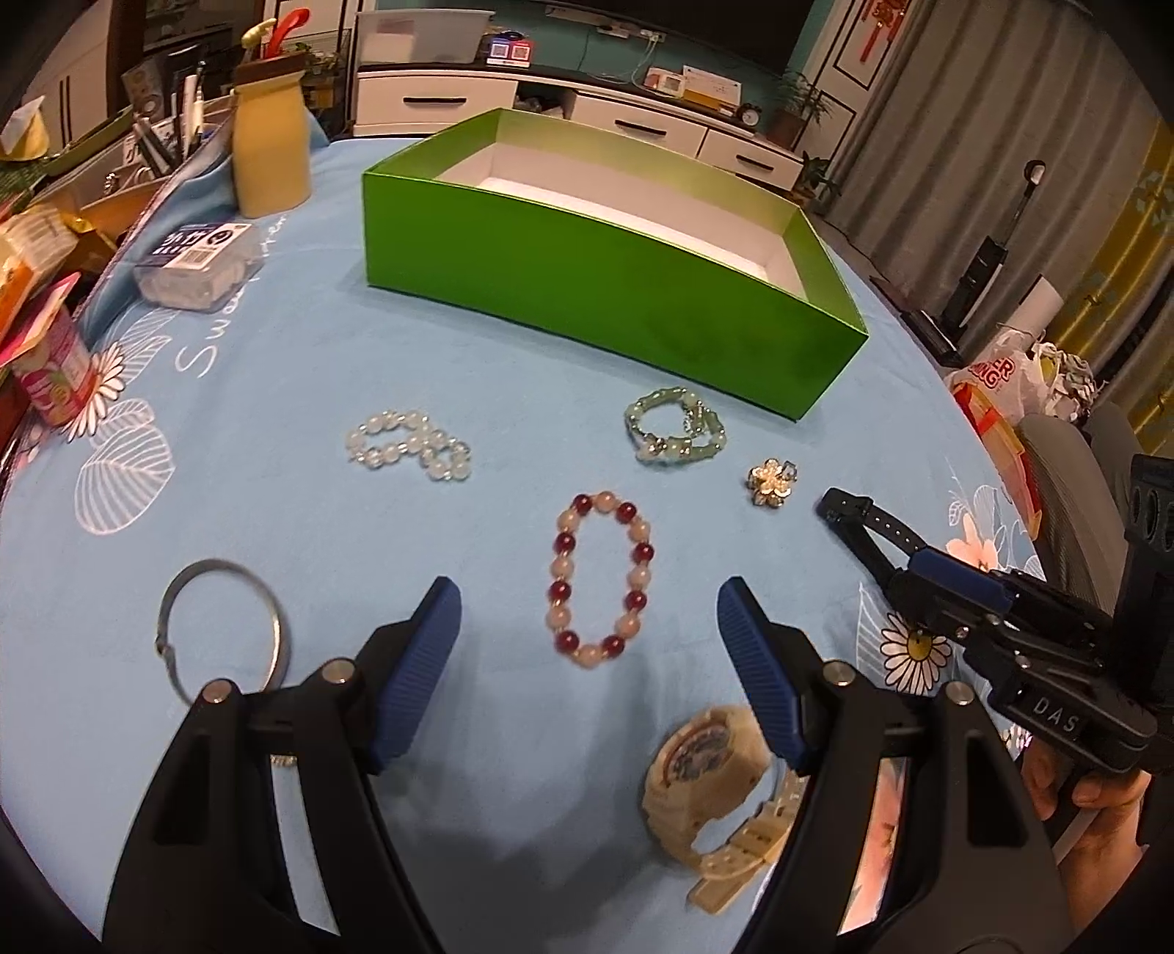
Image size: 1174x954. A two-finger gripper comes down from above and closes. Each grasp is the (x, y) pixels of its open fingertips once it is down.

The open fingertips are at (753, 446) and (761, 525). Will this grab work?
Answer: Yes

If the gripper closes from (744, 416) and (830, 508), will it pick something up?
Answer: No

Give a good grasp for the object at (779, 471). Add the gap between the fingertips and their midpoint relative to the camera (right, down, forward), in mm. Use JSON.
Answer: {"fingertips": [[736, 454], [795, 518]], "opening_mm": 43, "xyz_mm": [88, 10, 209]}

